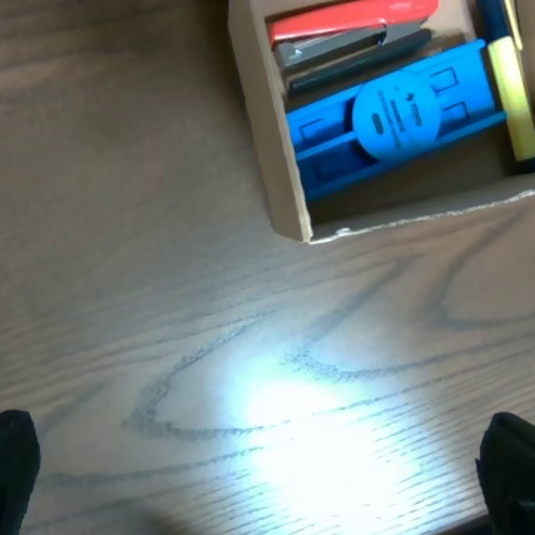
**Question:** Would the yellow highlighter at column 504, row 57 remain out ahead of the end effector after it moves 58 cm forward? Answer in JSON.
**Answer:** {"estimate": false}

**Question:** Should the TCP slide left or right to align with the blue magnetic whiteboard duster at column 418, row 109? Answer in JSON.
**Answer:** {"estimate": "right"}

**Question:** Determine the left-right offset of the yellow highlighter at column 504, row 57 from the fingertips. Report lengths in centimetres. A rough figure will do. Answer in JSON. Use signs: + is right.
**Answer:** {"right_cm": 15}

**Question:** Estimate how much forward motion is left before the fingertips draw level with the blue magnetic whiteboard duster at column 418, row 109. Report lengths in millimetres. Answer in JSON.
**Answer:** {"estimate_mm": 225}

